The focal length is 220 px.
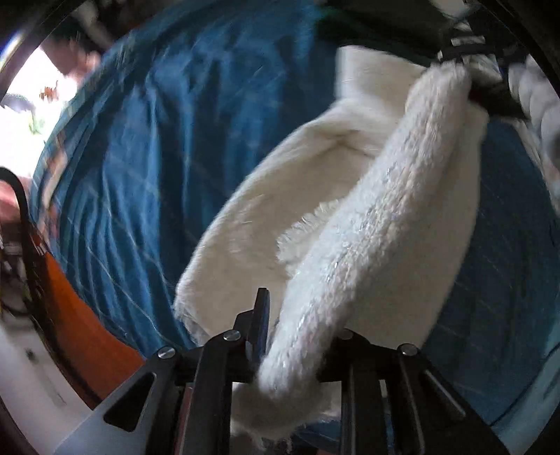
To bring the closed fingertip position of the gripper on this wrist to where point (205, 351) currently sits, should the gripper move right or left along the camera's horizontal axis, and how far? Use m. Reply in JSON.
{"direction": "left", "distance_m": 0.029}

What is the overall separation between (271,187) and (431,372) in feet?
0.732

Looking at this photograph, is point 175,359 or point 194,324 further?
point 194,324

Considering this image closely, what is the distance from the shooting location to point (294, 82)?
29.3 cm

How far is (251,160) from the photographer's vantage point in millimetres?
271

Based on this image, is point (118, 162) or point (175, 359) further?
point (118, 162)

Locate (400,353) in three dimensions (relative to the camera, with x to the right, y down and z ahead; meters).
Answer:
(0.046, 0.046, 0.066)

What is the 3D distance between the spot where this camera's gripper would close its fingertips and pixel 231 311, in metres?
0.116

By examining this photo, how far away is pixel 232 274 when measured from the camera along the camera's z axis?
228 millimetres

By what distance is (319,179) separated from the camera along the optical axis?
0.244 meters

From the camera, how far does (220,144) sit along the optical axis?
277 mm

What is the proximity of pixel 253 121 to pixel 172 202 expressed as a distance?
15.9 centimetres

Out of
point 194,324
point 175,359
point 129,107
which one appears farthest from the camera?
point 129,107

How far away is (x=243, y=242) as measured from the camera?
233mm

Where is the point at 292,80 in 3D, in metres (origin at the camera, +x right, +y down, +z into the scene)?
(0.018, -0.253, 0.294)

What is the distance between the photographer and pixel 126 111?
294 mm

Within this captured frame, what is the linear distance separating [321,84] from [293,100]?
2.48 inches

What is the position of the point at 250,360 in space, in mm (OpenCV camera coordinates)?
(-12, 50, 77)

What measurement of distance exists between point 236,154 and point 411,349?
0.922ft

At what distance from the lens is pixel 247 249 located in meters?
0.233

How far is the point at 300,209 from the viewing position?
24.2cm

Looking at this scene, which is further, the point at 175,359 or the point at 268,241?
the point at 268,241

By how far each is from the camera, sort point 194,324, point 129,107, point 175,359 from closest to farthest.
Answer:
point 175,359
point 194,324
point 129,107

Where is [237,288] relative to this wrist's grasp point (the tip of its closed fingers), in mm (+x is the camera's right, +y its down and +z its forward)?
(-46, 23, 96)

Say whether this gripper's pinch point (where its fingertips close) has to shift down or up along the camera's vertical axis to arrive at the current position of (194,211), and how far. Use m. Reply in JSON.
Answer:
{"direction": "up", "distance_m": 0.064}

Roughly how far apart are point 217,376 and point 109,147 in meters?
0.422

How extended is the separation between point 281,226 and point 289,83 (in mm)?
242
